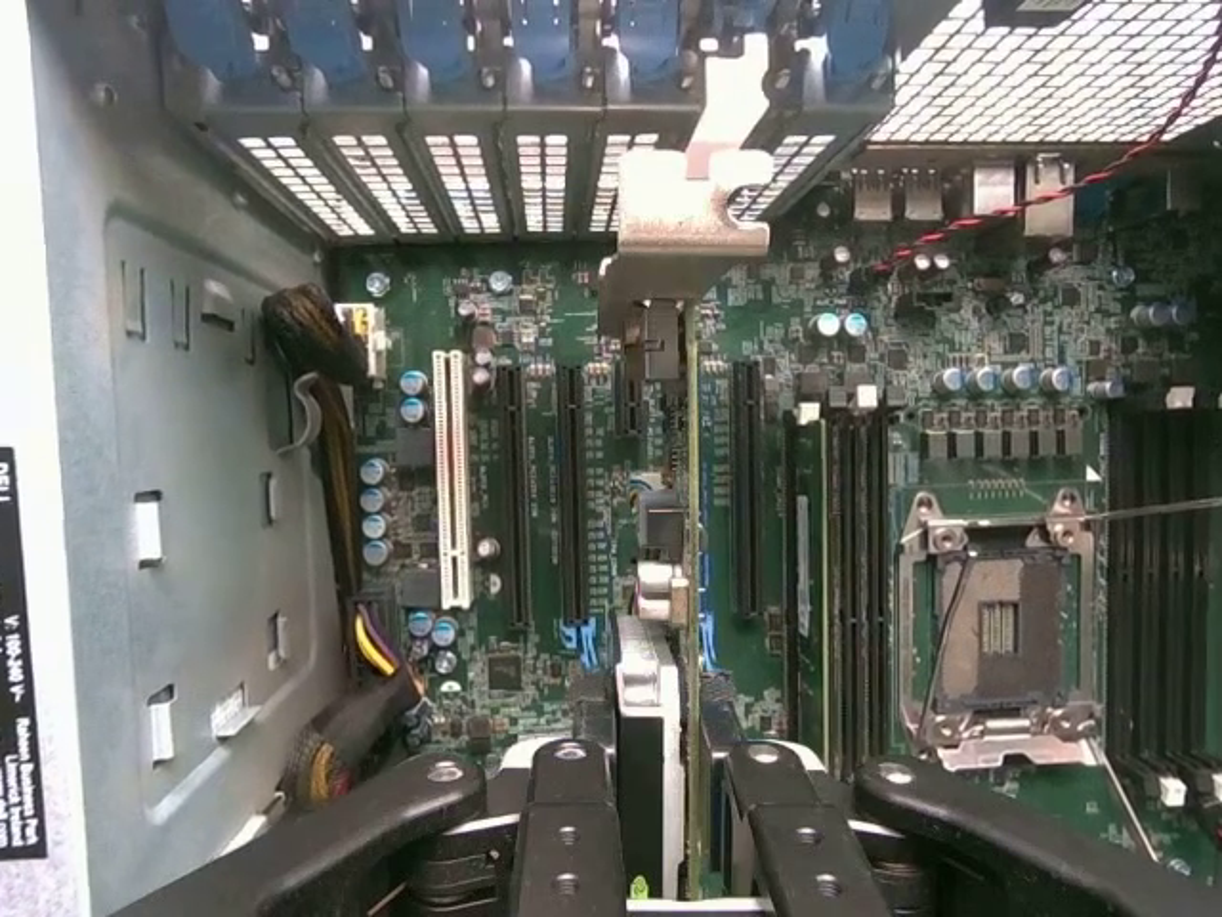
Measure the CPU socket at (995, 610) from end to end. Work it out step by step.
Real size ≈ 8.8 cm
Edges: (992, 518), (1000, 762)
Size in pixels = √((1000 - 992)² + (762 - 518)²) = 244 px
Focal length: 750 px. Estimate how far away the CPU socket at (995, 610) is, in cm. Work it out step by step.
Depth = focal length × real size / size in pixels = 750 × 8.8 / 244 = 27.0 cm
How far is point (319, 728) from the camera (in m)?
0.20
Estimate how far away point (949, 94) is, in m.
0.20
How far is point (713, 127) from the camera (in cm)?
16.7
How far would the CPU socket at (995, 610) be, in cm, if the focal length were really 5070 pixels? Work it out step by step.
Depth = focal length × real size / size in pixels = 5070 × 8.8 / 244 = 182.9 cm
